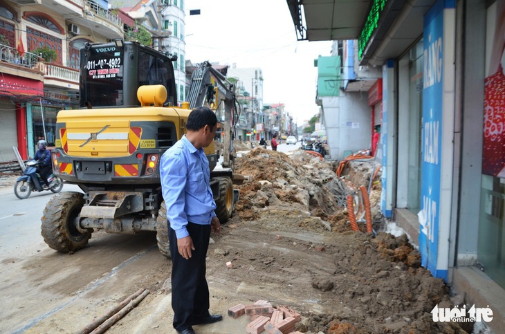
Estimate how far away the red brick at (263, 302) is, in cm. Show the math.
Edges: (253, 303), (270, 303)
True span ≈ 16.7 cm
Apparent span = 270 - 253 = 17 px
Focal length ≈ 360 px
Depth = focal length · true span / apparent span = 360 · 16.7 / 17 = 353.6 cm
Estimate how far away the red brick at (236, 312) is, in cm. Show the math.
Edges: (228, 315), (245, 306)
True span ≈ 17.8 cm
Apparent span = √((245 - 228)² + (315 - 306)²) = 19 px
Depth = focal length · true span / apparent span = 360 · 17.8 / 19 = 337.3 cm
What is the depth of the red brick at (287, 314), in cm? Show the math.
Edges: (276, 308), (301, 318)
True span ≈ 25.0 cm
Apparent span = √((301 - 276)² + (318 - 308)²) = 27 px
Depth = focal length · true span / apparent span = 360 · 25.0 / 27 = 333.3 cm
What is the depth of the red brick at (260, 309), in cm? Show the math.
Edges: (245, 310), (273, 309)
True span ≈ 25.7 cm
Apparent span = √((273 - 245)² + (310 - 309)²) = 28 px
Depth = focal length · true span / apparent span = 360 · 25.7 / 28 = 330.4 cm
